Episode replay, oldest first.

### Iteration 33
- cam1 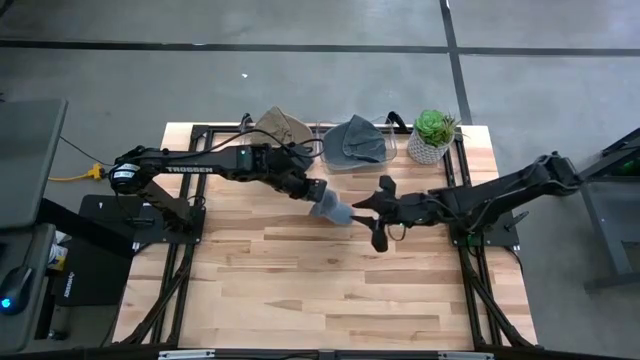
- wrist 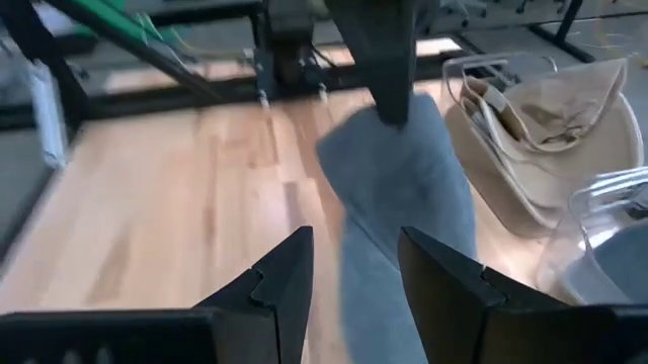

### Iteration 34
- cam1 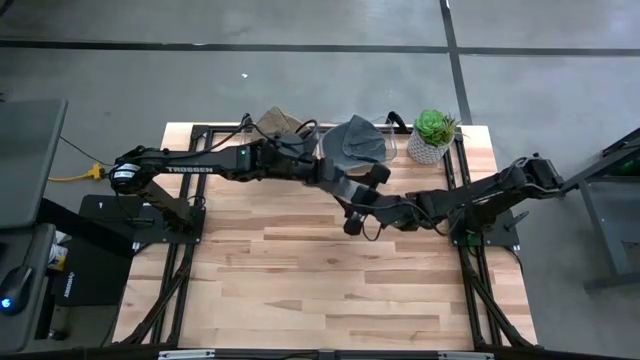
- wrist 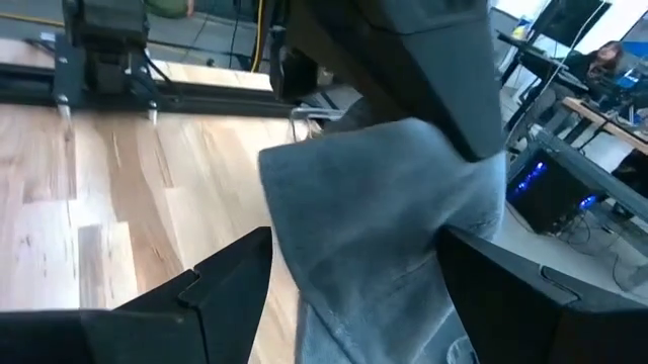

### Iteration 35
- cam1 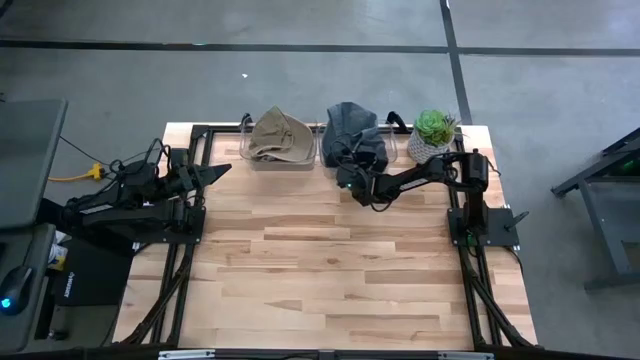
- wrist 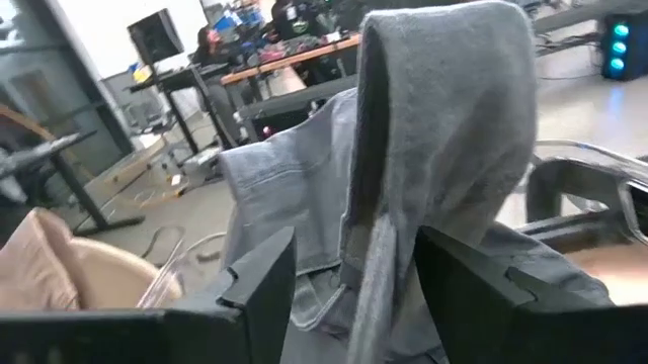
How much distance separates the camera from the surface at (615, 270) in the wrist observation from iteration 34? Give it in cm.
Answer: Around 252.5 cm.
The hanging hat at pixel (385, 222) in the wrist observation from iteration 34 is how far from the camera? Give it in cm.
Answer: Around 9.4 cm.
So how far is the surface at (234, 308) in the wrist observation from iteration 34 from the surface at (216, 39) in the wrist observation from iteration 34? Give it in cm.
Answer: That's roughly 334.6 cm.
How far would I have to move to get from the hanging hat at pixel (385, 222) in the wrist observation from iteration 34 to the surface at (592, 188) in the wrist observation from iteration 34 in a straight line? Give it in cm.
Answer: Close to 290.7 cm.
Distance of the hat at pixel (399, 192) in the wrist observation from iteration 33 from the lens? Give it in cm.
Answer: Around 20.4 cm.
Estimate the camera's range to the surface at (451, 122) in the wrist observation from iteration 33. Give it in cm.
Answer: Roughly 46.4 cm.
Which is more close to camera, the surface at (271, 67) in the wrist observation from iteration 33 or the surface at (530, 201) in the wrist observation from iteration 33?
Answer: The surface at (530, 201) in the wrist observation from iteration 33 is the nearer one.
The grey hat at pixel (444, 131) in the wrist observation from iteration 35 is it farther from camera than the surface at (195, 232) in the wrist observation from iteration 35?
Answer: nope
